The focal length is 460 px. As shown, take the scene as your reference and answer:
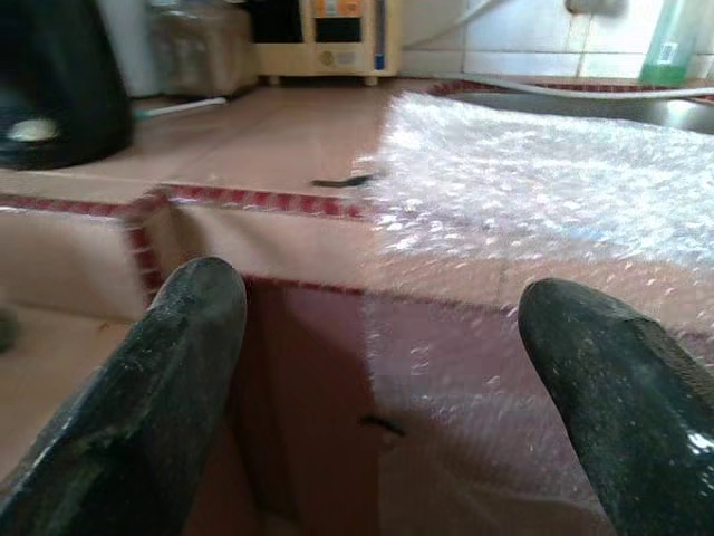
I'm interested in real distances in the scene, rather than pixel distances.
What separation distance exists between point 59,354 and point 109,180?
0.507ft

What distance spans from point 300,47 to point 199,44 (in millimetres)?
149

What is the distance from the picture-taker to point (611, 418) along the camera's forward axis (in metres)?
0.07

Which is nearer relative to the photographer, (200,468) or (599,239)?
(200,468)

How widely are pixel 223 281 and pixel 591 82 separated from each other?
80.3 cm

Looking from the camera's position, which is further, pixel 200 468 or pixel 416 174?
pixel 416 174

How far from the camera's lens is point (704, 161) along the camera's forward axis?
0.33m

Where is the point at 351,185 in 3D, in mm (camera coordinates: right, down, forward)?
(-7, -66, 357)

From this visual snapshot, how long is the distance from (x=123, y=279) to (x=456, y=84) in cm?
58.6

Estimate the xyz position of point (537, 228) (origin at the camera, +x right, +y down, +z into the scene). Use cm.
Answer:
(11.5, -2.6, 29.0)

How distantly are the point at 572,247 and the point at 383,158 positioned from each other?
6.21 inches

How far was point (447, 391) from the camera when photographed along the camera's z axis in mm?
416

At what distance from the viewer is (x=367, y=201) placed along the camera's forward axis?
0.33 metres

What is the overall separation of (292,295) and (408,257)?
15.4 cm

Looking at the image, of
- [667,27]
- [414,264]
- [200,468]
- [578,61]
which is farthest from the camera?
[578,61]

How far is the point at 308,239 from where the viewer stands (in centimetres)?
35.3

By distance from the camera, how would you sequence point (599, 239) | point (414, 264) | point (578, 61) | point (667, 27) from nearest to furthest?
point (599, 239) → point (414, 264) → point (667, 27) → point (578, 61)

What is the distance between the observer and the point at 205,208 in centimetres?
36.5

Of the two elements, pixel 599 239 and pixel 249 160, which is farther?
pixel 249 160

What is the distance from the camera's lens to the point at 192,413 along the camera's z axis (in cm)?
6.9

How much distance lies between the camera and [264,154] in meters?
0.44

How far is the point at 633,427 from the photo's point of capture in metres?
0.06

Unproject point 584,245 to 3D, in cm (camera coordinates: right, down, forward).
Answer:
(14.2, -1.5, 28.2)
